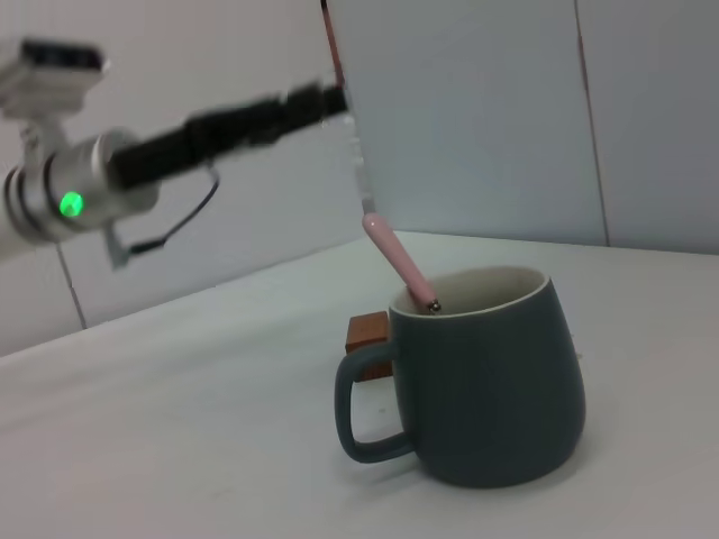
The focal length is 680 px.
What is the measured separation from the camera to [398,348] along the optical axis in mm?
327

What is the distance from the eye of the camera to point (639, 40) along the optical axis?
1.919 feet

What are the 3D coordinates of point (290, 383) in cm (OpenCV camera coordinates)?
(-5.8, 8.5, 51.1)

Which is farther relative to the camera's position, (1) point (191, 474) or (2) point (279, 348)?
(2) point (279, 348)

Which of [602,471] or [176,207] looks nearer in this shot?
[602,471]

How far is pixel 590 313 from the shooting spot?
518mm

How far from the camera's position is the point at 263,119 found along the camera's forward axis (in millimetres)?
430

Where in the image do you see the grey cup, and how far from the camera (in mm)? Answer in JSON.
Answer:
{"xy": [484, 381], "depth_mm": 305}

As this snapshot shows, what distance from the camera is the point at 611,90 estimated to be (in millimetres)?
624

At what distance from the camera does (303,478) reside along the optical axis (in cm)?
37.2

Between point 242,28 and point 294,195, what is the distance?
22.4cm

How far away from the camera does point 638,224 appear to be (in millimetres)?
650

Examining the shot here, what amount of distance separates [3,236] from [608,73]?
516mm

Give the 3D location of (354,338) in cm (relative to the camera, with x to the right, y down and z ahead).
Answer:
(-0.9, 4.7, 47.6)

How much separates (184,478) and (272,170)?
0.580 metres

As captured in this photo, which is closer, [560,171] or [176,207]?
[560,171]

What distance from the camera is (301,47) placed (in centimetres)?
91.5

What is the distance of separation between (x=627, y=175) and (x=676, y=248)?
0.081 meters

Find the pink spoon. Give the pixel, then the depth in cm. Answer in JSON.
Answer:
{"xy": [399, 262], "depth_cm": 36.0}
